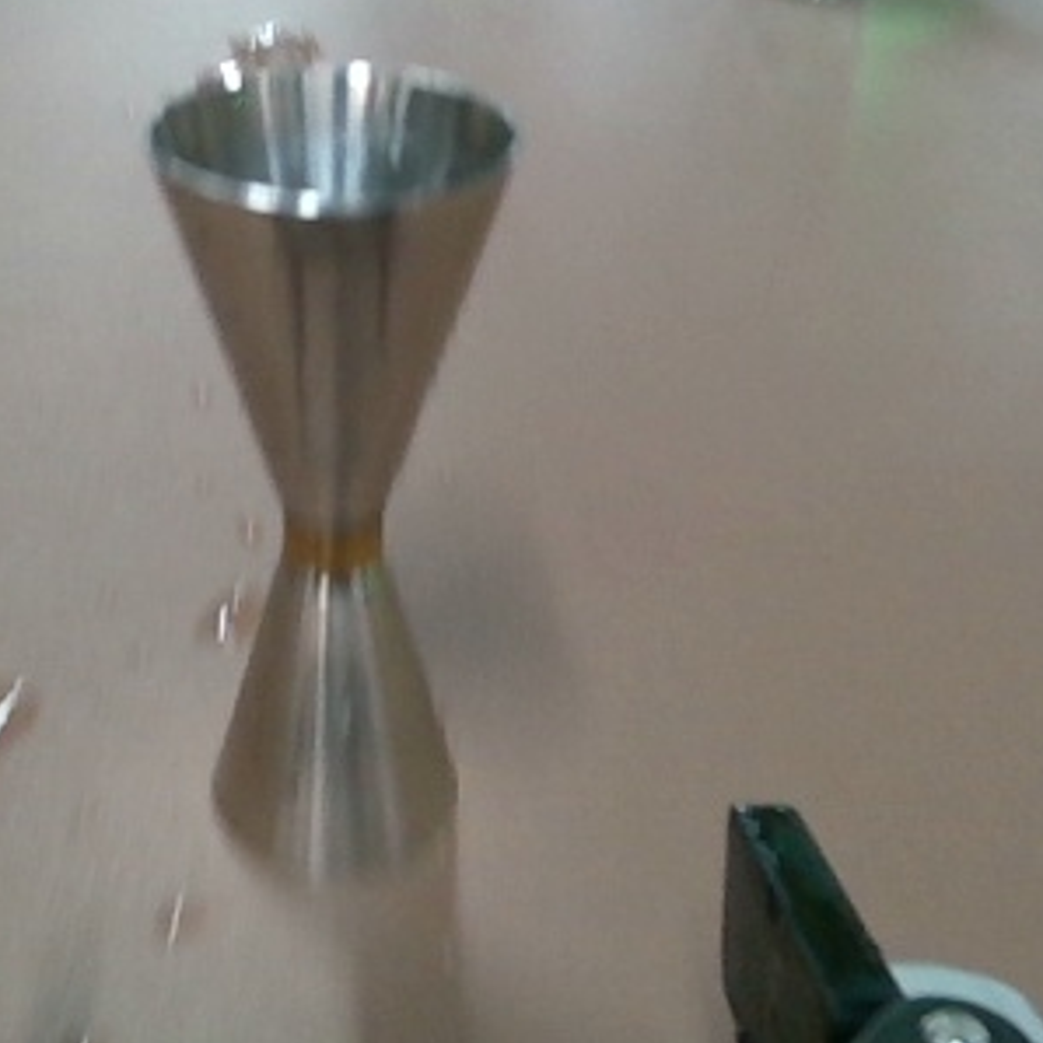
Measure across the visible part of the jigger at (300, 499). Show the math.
Physical size ≈ 12.7 cm
Edge pixels: (268, 875), (339, 63)
Apparent size = √((339 − 268)² + (875 − 63)²) = 815 px
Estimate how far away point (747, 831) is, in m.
0.141
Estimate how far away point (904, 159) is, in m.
0.494
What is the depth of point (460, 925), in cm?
20.5
